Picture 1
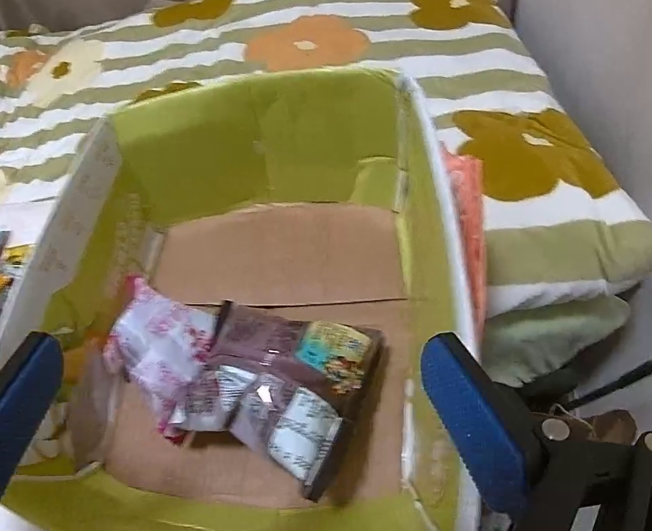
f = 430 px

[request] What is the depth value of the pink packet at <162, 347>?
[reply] 27.7 centimetres
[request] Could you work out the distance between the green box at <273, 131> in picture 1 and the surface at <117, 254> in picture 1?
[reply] 16.6 centimetres
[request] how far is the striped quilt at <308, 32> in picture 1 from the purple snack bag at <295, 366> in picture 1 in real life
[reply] 89.1 centimetres
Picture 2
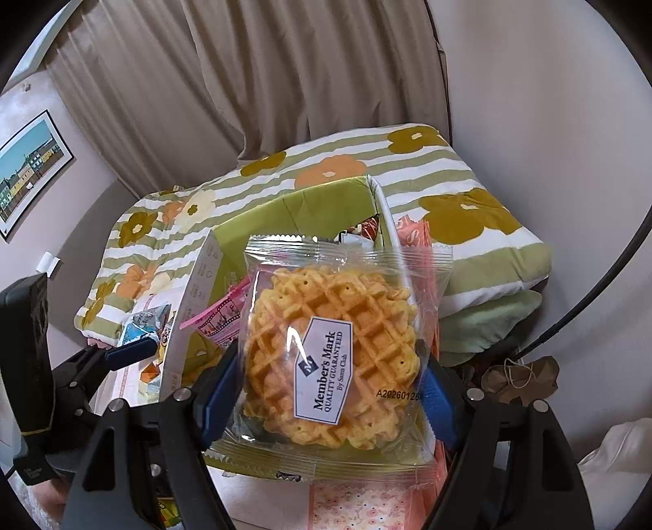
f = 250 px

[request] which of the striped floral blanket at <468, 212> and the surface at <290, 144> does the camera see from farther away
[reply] the surface at <290, 144>
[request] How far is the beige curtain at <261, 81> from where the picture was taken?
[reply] 95.9 centimetres
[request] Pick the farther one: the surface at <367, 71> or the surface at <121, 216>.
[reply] the surface at <121, 216>
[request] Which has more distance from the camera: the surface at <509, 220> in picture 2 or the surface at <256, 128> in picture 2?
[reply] the surface at <256, 128> in picture 2
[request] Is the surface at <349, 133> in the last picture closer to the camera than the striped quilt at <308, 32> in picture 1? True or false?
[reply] false
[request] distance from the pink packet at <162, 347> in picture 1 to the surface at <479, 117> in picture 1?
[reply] 60.0 centimetres
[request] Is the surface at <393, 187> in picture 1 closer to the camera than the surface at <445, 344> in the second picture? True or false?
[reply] true
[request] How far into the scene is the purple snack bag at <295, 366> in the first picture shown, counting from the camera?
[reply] 24.2 centimetres
